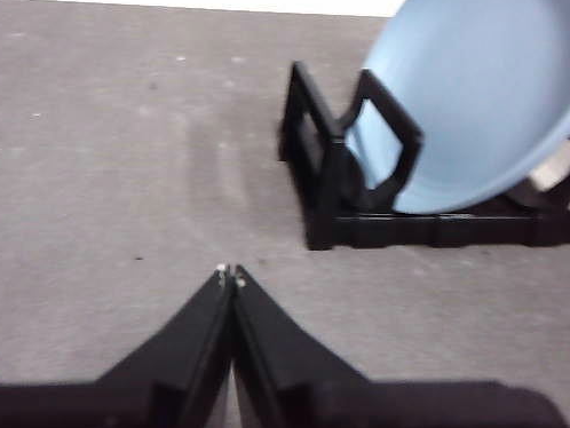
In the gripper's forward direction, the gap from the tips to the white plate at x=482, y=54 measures 23cm.
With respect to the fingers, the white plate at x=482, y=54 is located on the right.
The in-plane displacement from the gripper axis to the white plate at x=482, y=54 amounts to 16cm right and 3cm up.
